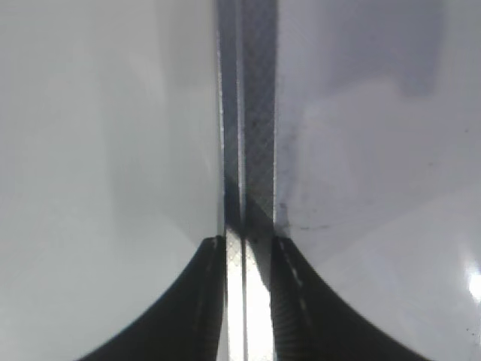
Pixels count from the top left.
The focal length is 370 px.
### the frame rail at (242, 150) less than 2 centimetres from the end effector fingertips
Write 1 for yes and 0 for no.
0

